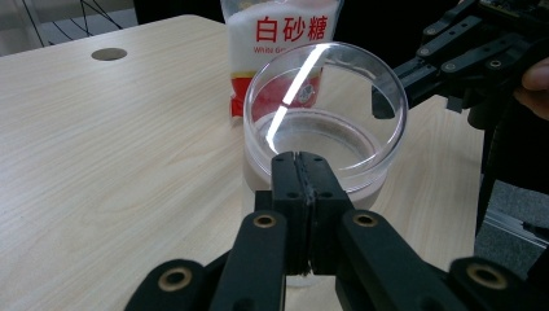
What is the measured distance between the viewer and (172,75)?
0.40 metres

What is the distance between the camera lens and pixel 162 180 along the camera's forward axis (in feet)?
0.82

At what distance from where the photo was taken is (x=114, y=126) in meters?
0.30

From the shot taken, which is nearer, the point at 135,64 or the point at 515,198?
the point at 135,64

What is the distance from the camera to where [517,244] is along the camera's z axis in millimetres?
966

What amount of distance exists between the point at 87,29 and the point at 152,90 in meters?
1.49

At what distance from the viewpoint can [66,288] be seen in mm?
176

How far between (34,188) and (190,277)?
0.826 ft

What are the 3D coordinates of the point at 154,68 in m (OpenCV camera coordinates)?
(-0.176, -0.129, 0.411)

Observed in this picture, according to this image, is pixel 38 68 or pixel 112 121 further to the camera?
pixel 38 68

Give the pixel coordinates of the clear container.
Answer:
[324, 122]

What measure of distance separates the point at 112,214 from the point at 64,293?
0.06m

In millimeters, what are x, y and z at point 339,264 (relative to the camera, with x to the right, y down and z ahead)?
(18, 30, 76)

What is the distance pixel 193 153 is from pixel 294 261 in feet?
0.72

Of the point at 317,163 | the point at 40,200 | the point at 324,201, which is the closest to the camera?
the point at 324,201

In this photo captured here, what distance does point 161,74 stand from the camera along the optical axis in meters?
0.40

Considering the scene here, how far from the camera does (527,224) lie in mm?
1009

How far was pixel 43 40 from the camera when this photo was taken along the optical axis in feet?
4.45
